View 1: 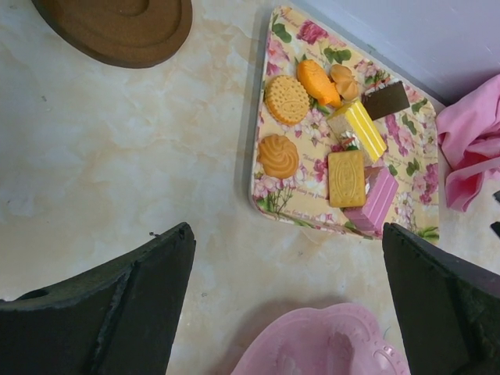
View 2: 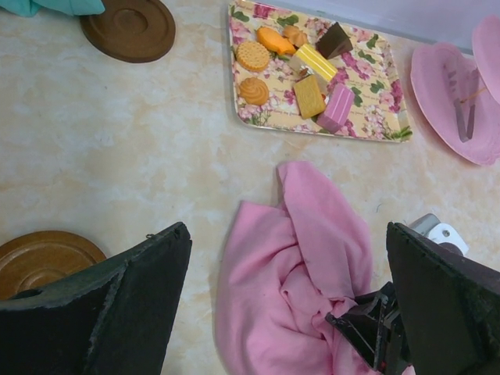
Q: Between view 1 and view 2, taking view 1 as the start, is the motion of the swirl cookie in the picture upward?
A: yes
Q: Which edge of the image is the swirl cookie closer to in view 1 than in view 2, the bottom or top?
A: bottom
